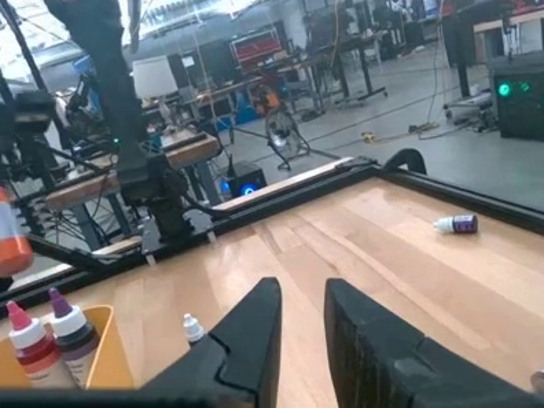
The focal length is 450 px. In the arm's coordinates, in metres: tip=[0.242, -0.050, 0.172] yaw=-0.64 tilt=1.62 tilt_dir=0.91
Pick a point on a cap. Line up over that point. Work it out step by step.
Cap: at (193, 327)
Where the gripper would land: below the picture
Gap right in the picture ≈ -0.127 m
Gap up in the picture ≈ 0.287 m
Picture right, in the arm's axes = (cos(yaw), sin(yaw)) = (cos(-0.64), sin(-0.64)) = (0.802, -0.597)
Picture up, in the arm's axes = (-sin(yaw), cos(yaw)) = (0.597, 0.802)
Move = gap right × picture right + gap up × picture up = -0.127 × (0.802, -0.597) + 0.287 × (0.597, 0.802) = (0.069, 0.306) m
New position = tip + move = (0.242, -0.050) + (0.069, 0.306) = (0.311, 0.256) m
Length of the move = √(0.069² + 0.306²) = 0.314 m
Lined up before the move (within 0.02 m)? 0.314 ≥ 0.02, so no
